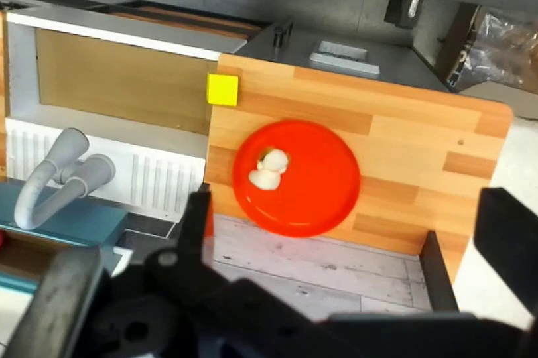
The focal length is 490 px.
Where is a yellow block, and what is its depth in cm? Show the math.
Pixel: (222, 89)
Edges: (206, 89), (238, 91)
Span in pixels = √((238 - 206)² + (91 - 89)²) = 32 px
True span ≈ 4.4 cm
Distance = focal length × true span / span in pixels = 490 × 4.4 / 32 = 67.4 cm
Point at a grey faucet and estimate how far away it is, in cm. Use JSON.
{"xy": [38, 185], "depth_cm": 59.6}
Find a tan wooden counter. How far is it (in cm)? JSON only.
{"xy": [410, 146], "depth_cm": 66.7}
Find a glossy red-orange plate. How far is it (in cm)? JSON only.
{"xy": [320, 180], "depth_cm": 70.4}
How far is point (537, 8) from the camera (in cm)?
46.0
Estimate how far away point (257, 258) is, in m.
0.665
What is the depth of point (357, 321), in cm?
9.6
